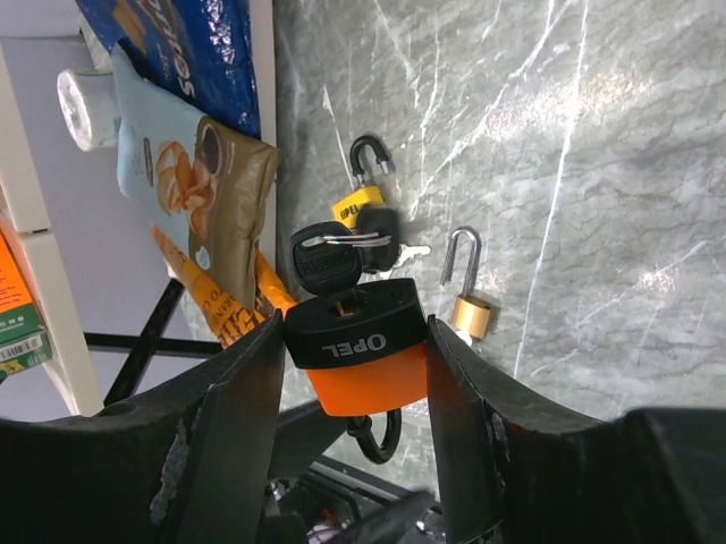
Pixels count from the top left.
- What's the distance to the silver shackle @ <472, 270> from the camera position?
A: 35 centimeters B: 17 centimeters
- A
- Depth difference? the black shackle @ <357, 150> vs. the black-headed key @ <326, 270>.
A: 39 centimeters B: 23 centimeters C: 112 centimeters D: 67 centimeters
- B
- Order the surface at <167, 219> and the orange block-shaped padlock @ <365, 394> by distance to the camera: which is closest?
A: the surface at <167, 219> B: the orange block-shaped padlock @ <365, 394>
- B
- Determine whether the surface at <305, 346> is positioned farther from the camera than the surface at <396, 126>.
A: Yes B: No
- B
